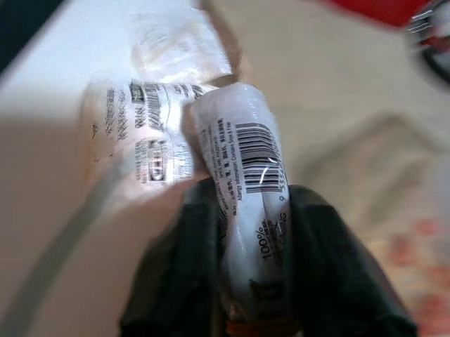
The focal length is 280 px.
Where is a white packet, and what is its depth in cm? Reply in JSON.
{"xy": [236, 124], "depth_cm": 9.4}
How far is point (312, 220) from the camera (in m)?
0.068
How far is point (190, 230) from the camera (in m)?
0.063
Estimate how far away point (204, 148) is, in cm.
10.2
